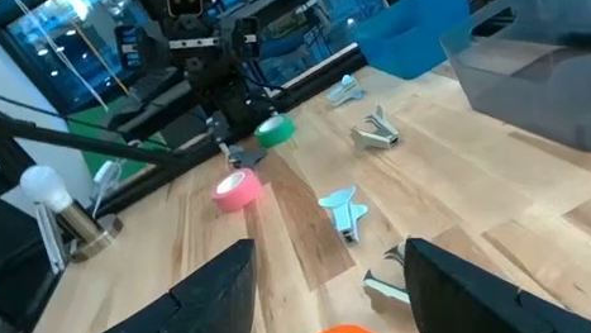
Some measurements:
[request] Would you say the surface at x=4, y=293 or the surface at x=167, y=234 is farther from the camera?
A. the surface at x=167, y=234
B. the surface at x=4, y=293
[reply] B
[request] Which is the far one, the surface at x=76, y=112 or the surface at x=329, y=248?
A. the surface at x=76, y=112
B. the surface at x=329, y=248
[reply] A
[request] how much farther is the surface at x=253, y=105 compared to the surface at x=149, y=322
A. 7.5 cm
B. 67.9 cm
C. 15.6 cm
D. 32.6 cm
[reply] B
